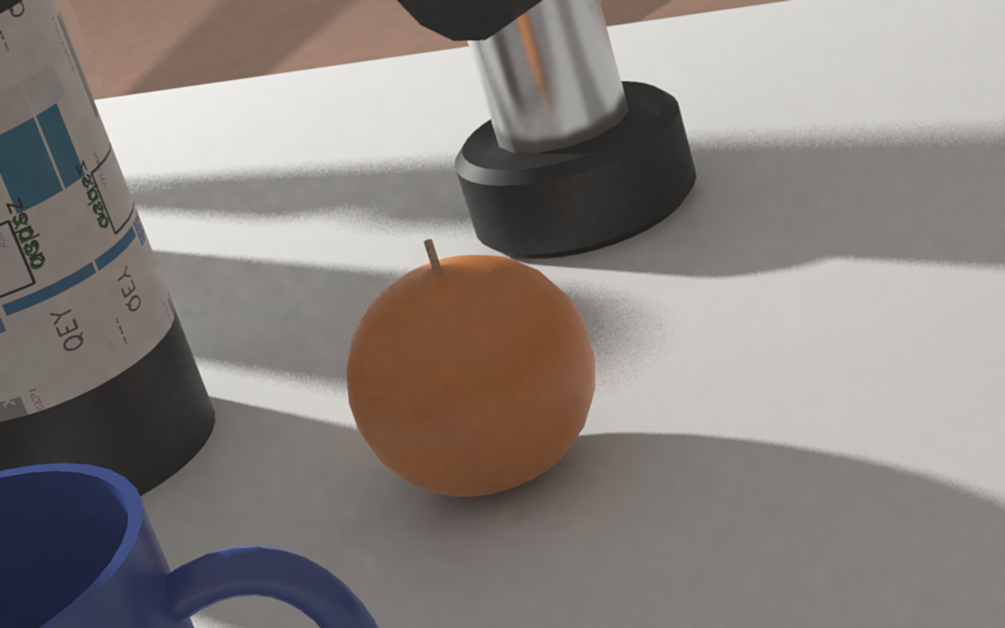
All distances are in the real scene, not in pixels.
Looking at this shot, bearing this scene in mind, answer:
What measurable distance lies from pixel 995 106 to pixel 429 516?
281mm

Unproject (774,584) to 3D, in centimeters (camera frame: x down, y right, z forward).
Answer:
(6.6, 6.6, 47.8)

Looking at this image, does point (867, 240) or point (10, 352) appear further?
point (867, 240)

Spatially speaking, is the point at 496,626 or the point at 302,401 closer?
the point at 496,626

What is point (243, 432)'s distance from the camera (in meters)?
0.636

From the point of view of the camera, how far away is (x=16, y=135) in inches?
22.38

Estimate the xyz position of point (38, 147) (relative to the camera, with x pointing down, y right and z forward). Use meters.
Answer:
(-0.049, -0.136, 0.574)

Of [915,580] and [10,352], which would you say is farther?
[10,352]

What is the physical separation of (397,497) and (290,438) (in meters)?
0.066

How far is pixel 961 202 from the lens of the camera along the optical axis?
64.0 centimetres

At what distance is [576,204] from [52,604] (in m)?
0.291

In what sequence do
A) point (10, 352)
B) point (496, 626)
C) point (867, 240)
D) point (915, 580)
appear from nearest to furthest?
point (915, 580), point (496, 626), point (10, 352), point (867, 240)

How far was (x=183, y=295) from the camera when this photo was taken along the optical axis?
0.758m

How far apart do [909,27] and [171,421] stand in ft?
1.179

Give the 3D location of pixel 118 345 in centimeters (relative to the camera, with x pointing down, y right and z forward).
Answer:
(1.0, -11.8, 60.2)

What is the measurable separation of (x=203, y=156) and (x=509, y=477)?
416 mm

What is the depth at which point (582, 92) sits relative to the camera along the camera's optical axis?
2.230ft

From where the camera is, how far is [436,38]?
12.446 feet

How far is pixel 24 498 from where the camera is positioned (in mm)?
422

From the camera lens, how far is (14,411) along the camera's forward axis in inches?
23.37

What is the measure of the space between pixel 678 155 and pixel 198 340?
0.187 metres

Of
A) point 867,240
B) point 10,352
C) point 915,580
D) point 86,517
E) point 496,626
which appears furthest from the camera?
point 867,240

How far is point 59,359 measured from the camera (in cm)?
59.1
